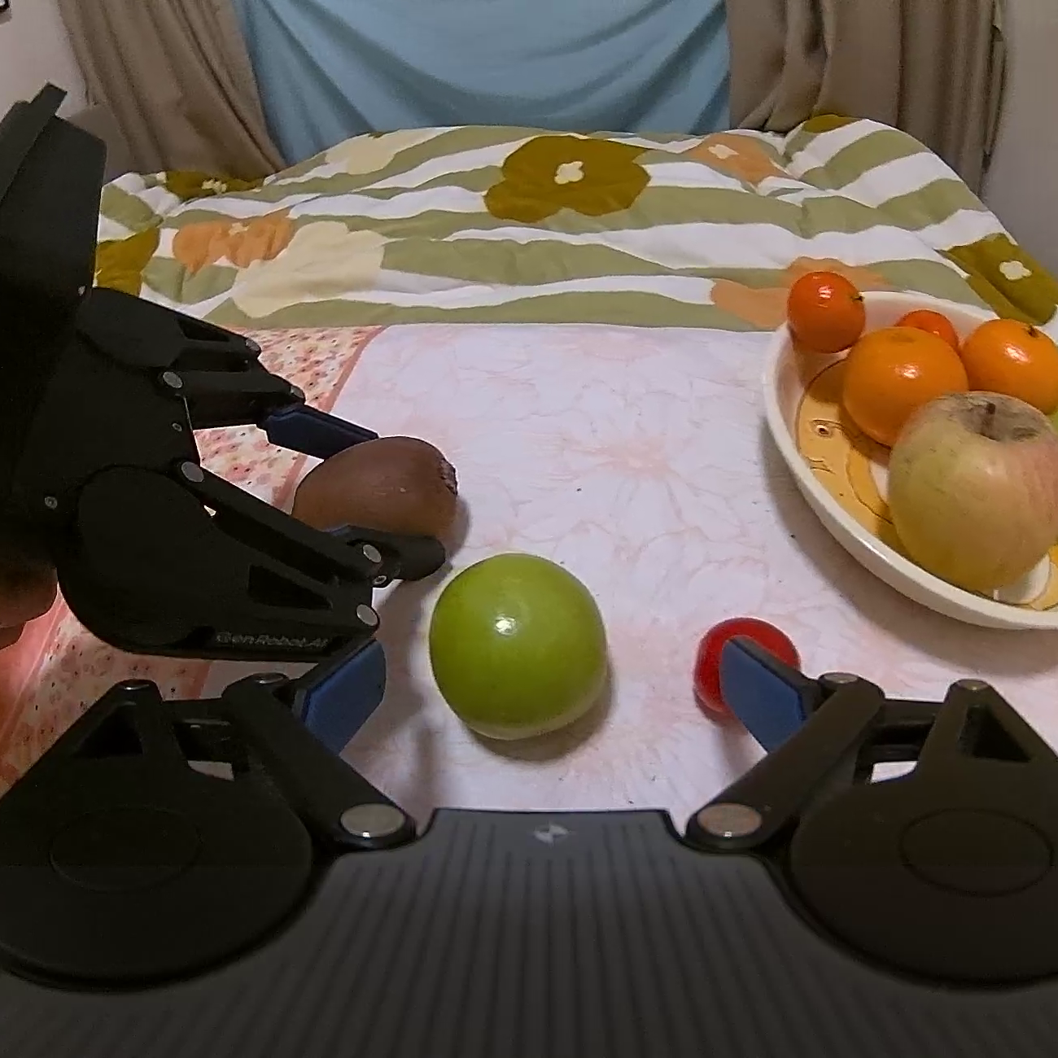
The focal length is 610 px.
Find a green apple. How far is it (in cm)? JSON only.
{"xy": [519, 640], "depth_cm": 15.6}
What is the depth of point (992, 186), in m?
0.969
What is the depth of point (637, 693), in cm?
18.8
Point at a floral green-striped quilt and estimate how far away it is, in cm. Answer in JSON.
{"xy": [428, 225], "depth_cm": 81.8}
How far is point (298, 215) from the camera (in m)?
0.894
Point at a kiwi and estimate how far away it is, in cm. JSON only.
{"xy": [387, 483], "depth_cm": 21.5}
